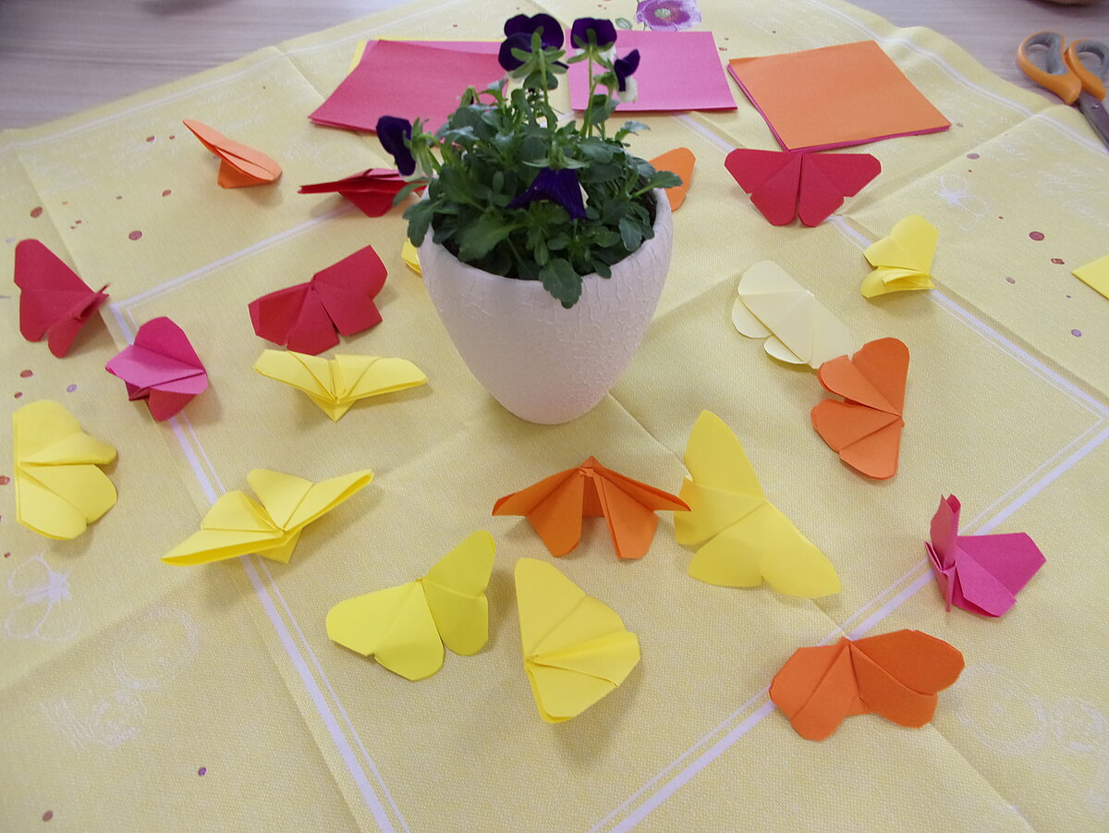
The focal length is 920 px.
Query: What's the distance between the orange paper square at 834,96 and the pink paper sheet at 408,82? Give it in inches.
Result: 13.0 inches
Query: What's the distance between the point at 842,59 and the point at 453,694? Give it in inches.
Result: 23.0 inches
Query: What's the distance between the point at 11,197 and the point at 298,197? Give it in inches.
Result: 7.9 inches
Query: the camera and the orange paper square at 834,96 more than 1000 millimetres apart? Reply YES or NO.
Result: NO
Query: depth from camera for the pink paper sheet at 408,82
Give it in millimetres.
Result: 717 millimetres
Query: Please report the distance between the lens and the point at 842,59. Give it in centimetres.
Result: 73.1 centimetres
